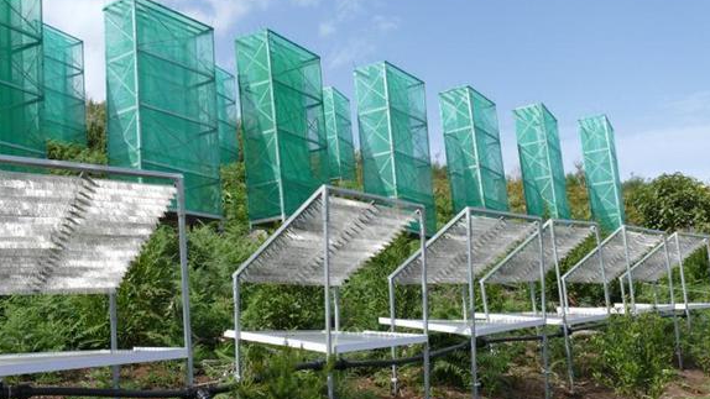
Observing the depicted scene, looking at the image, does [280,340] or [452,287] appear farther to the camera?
[452,287]

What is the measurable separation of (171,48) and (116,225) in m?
12.0

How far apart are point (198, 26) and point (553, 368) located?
36.3ft

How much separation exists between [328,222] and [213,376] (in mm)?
2283

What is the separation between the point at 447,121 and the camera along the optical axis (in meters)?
23.6

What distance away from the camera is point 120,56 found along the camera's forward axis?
14.7m

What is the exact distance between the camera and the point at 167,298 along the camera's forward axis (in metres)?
7.62

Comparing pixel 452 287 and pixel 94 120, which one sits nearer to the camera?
pixel 452 287

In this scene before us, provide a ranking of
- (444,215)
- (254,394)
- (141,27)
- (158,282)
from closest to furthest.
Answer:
(254,394) < (158,282) < (141,27) < (444,215)

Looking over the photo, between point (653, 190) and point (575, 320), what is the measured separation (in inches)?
731

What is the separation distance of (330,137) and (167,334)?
771 inches

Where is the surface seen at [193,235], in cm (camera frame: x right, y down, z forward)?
(-247, 55, 1098)

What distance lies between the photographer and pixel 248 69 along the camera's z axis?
17644 mm

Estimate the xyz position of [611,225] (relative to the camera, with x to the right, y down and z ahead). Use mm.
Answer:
(9586, 983, 27192)

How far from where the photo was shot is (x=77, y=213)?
3.77 m

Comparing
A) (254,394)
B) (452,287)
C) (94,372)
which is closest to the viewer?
(254,394)

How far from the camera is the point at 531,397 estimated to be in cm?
752

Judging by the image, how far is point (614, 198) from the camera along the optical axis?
27.4 metres

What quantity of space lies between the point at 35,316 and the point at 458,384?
162 inches

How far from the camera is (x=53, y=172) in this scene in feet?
38.7

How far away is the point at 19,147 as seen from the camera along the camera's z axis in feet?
40.5

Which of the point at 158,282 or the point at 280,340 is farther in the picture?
the point at 158,282

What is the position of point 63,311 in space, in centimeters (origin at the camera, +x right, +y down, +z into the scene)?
(-286, 111, 699)
